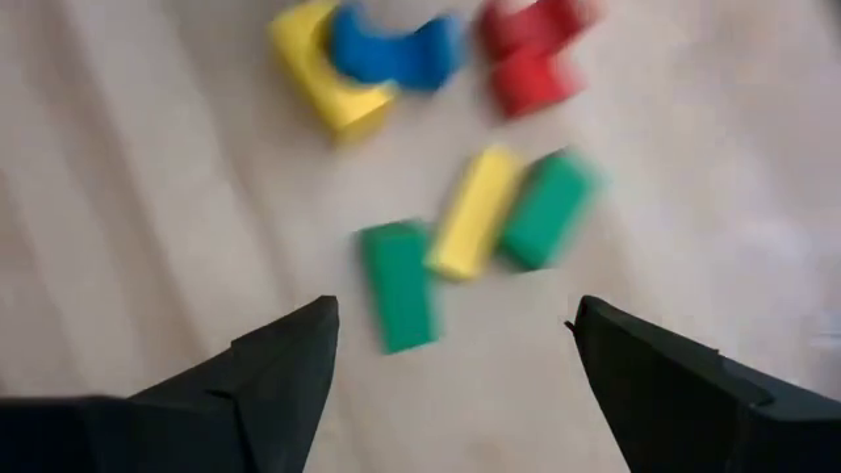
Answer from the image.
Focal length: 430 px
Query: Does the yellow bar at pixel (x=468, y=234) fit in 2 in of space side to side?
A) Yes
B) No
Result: A
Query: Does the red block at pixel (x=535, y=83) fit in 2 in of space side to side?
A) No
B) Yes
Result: B
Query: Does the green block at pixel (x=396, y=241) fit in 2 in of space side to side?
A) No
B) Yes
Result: B
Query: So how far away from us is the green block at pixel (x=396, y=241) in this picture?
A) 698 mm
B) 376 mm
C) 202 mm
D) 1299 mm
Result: C
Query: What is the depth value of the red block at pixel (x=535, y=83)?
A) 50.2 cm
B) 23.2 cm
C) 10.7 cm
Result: B
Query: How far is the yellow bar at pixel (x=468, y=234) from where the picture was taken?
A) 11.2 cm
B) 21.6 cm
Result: B
